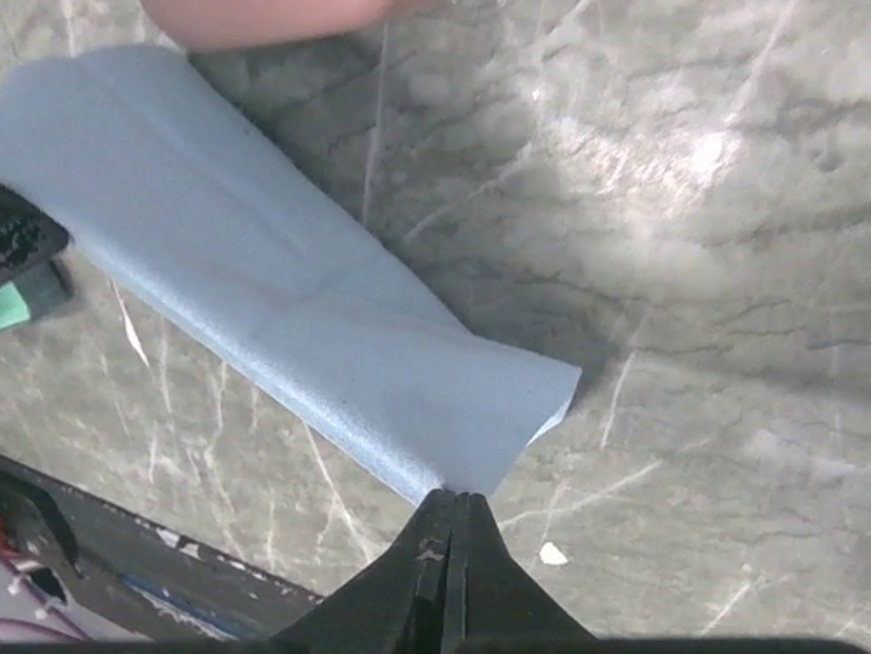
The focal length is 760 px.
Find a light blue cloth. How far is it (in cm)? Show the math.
Location: (119, 143)
Opposite edges: (19, 67), (517, 455)
Span in pixels = sqrt((517 - 19)**2 + (455 - 67)**2) = 631 px
Actual span ~ 12.9 cm
Depth = focal length * actual span / span in pixels = 760 * 12.9 / 631 = 15.5 cm
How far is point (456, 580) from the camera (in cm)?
9.6
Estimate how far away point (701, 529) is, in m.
0.190
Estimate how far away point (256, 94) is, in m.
0.187
